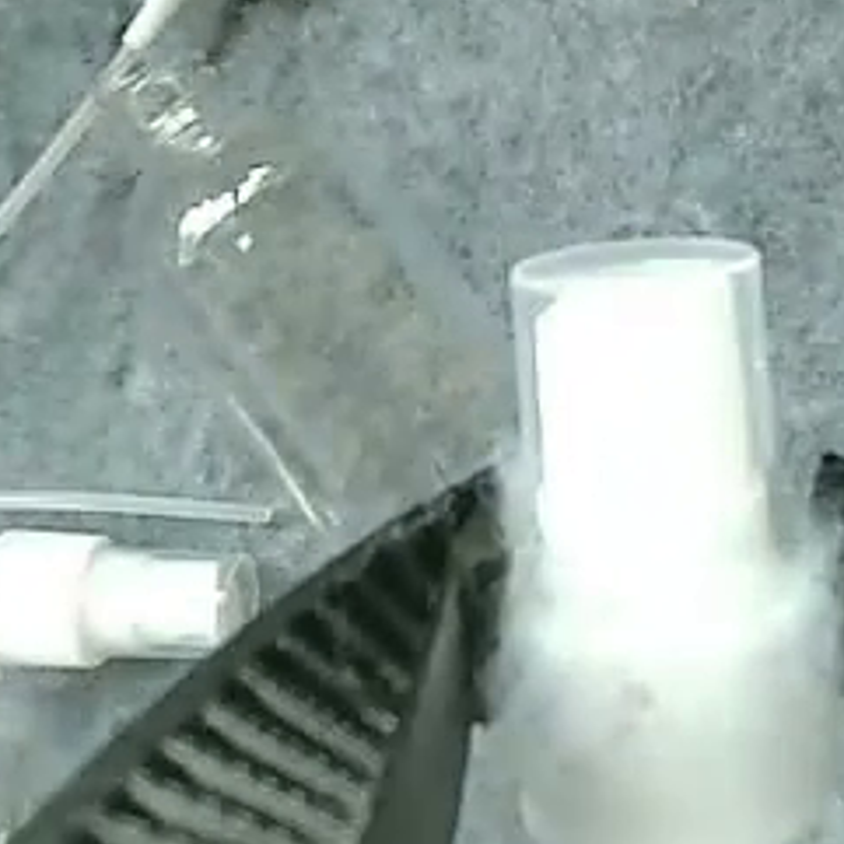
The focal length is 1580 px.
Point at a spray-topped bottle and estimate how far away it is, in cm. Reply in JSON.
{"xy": [670, 618], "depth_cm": 11.4}
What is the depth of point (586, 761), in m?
0.116
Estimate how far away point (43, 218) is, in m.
0.270
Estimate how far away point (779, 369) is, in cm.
25.4
